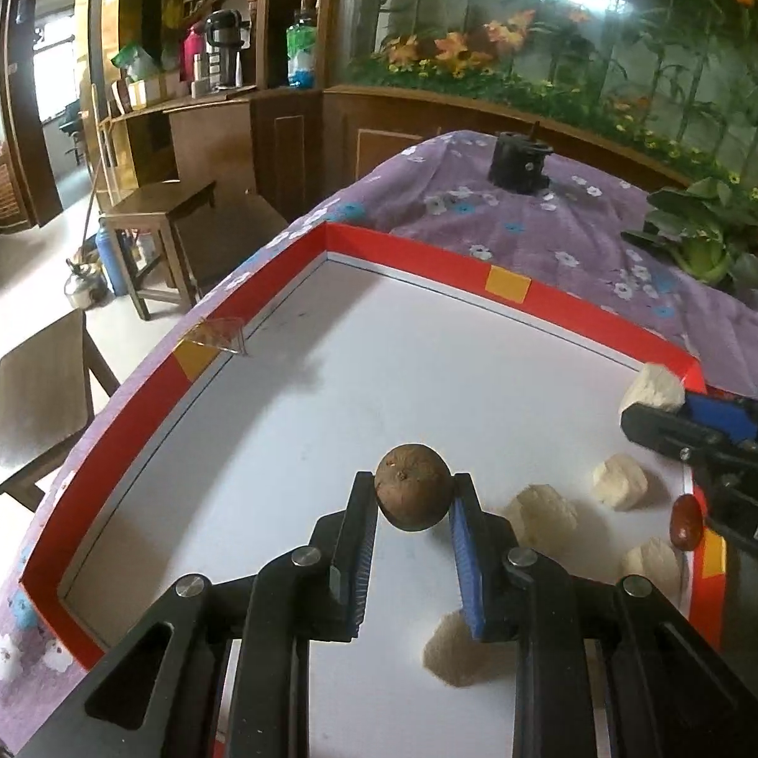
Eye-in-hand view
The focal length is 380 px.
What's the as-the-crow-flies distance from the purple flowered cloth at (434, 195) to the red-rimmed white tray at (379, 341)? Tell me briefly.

It's about 0.213 m.

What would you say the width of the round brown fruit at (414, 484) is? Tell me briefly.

The round brown fruit at (414, 484): about 0.023 m.

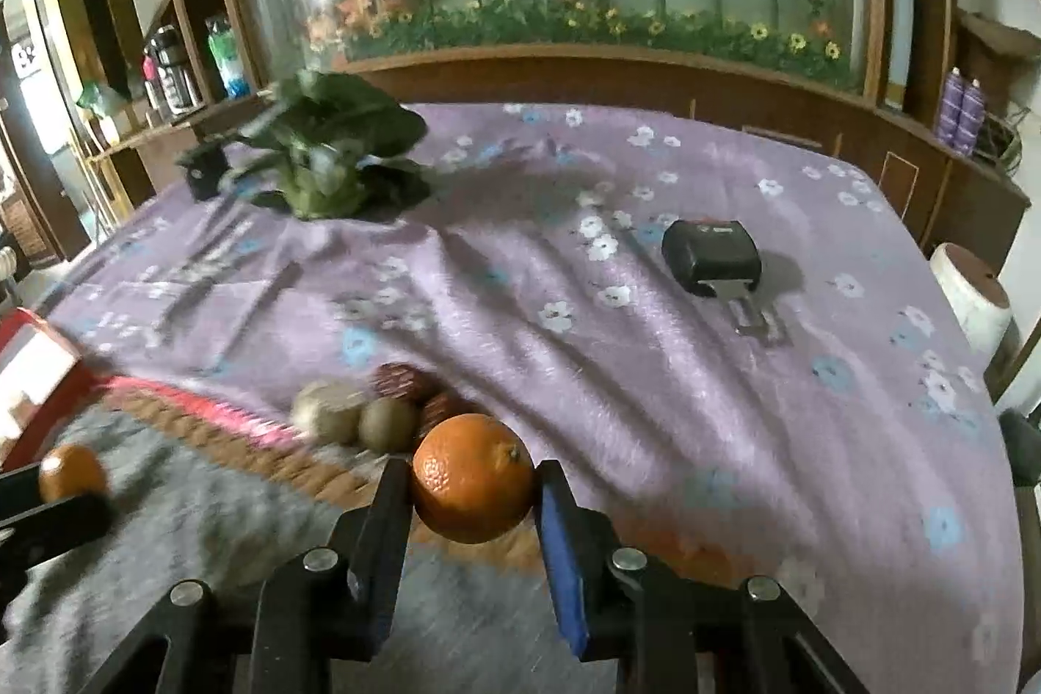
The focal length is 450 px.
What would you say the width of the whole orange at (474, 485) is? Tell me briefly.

The whole orange at (474, 485): about 0.030 m.

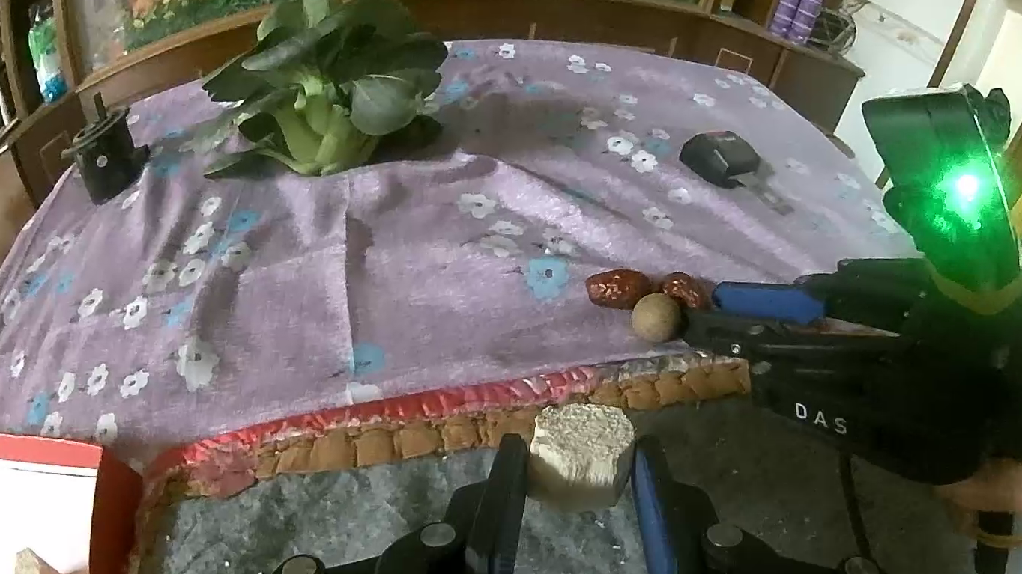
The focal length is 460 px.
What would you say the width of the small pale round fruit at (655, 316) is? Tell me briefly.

The small pale round fruit at (655, 316): about 0.022 m.

